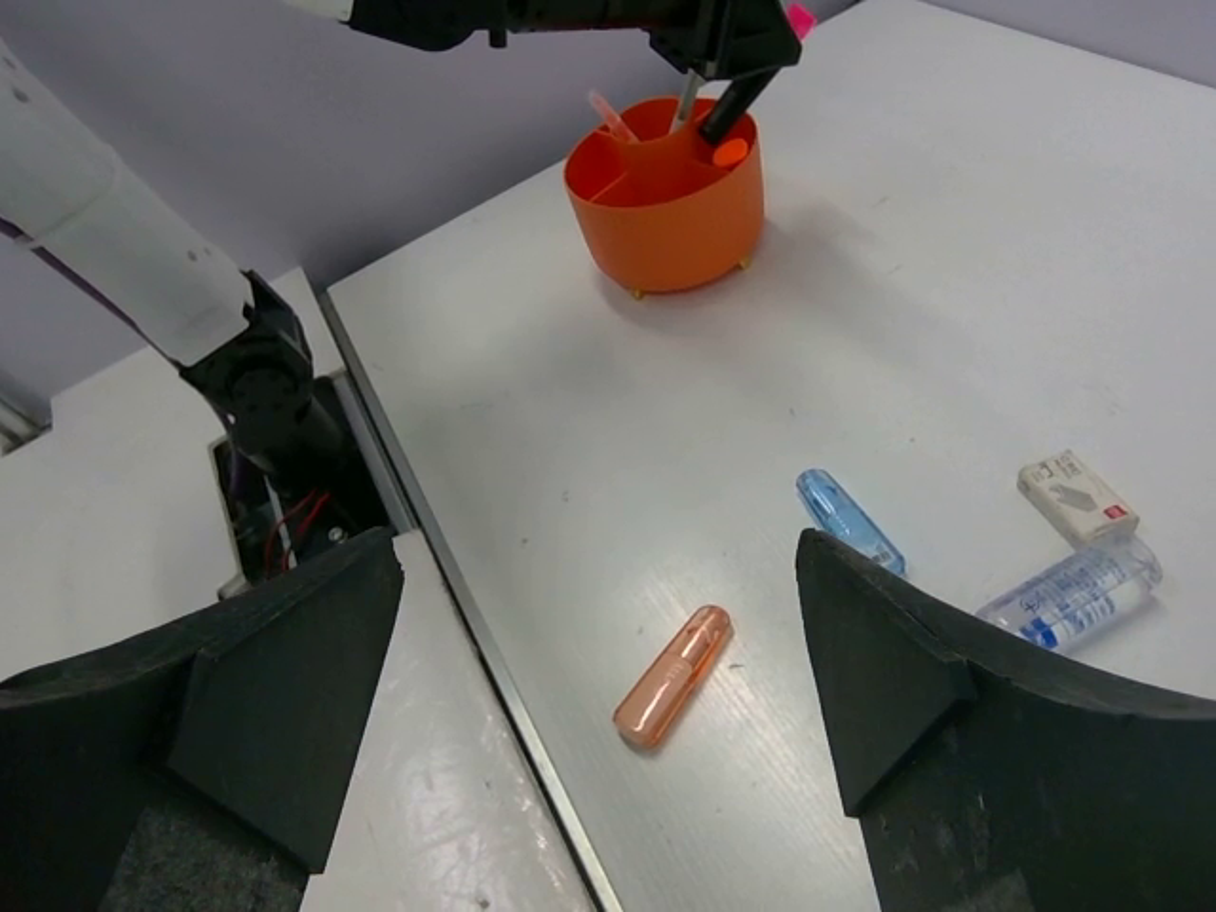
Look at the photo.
Width across the orange pen seen at column 643, row 717, please. (in centimeters)
=> 2.4
How long is the orange pen seen at column 643, row 717, as best you can tell (centimeters)?
=> 8.4
From where this photo was taken, how far away is the orange tub (centimeters)?
=> 52.1
